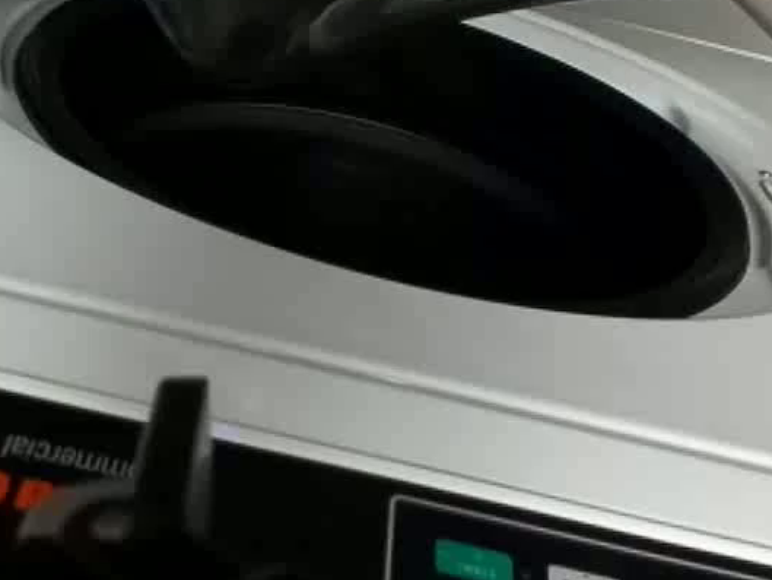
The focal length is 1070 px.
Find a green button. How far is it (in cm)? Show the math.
Position in the image: (464, 561)
Edges: (436, 554), (512, 573)
Apparent size = sqrt((512 - 436)**2 + (573 - 554)**2) = 78 px
True size ~ 2.3 cm
Depth = focal length * true size / apparent size = 1070 * 2.3 / 78 = 31.6 cm
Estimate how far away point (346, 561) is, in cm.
30.2
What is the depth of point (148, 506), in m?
0.12
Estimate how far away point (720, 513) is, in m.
0.35
